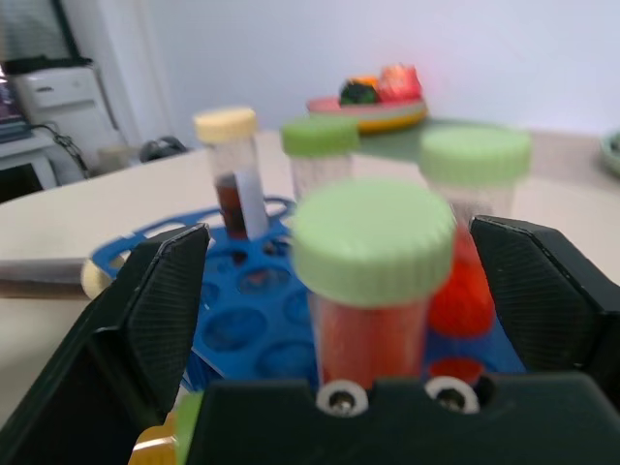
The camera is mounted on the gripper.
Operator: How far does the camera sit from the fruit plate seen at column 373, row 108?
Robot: 0.562 m
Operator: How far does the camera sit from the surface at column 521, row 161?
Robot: 0.108 m
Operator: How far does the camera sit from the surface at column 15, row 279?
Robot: 0.255 m
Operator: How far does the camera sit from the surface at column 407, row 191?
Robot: 0.087 m
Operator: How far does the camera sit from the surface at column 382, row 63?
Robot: 0.679 m
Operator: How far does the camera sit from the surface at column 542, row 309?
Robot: 0.072 m
